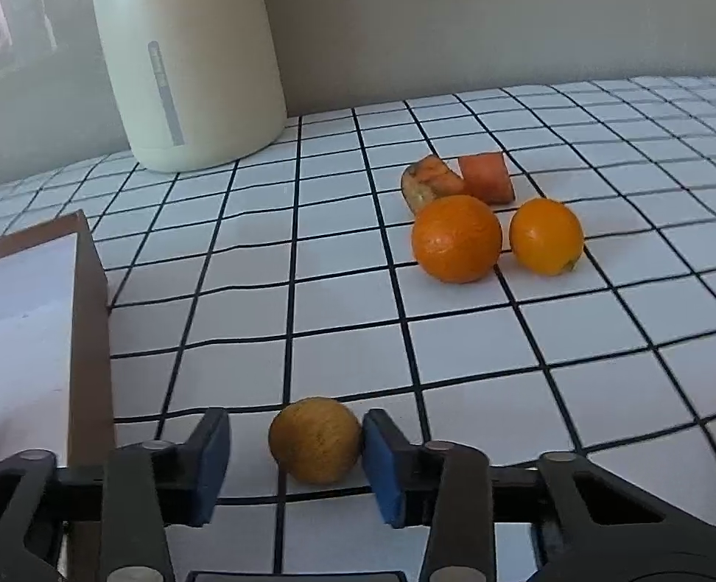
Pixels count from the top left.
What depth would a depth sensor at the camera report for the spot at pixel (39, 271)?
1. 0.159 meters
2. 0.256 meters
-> 2. 0.256 meters
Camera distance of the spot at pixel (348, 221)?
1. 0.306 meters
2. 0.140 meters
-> 1. 0.306 meters
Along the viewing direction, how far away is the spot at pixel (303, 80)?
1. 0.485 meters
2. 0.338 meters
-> 1. 0.485 meters
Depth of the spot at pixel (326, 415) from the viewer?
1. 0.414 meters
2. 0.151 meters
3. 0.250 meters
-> 2. 0.151 meters
